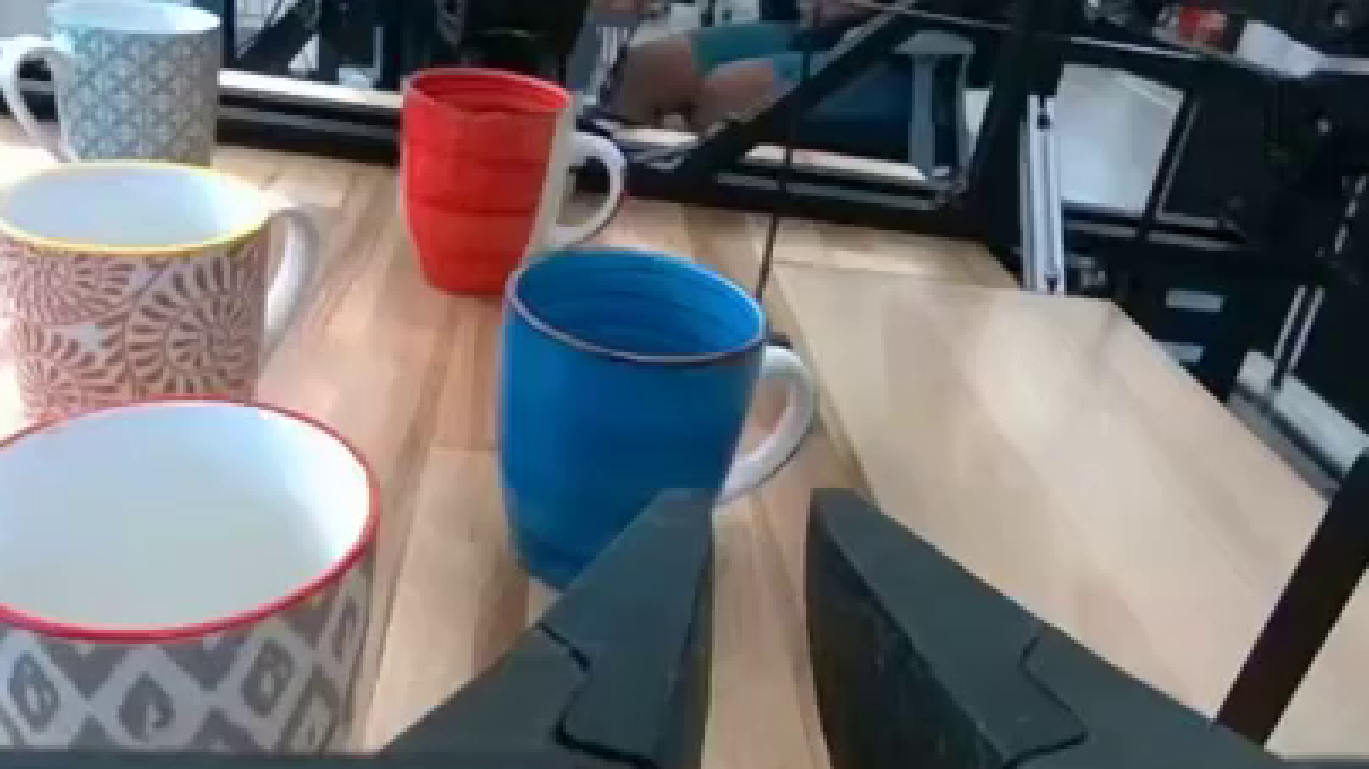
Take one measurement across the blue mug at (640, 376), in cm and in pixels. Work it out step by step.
True size ≈ 9.6 cm
Endpoints: (503, 446), (760, 315)
Size in the image = sqrt((760 - 503)^2 + (446 - 315)^2) = 288 px
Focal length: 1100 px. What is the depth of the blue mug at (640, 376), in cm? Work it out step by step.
Distance from the camera = focal length * true size / size in the image = 1100 * 9.6 / 288 = 36.7 cm
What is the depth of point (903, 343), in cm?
51.3
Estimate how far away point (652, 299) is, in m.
0.401
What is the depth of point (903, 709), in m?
0.077
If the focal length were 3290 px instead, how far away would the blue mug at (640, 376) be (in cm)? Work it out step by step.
Distance from the camera = focal length * true size / size in the image = 3290 * 9.6 / 288 = 109.7 cm
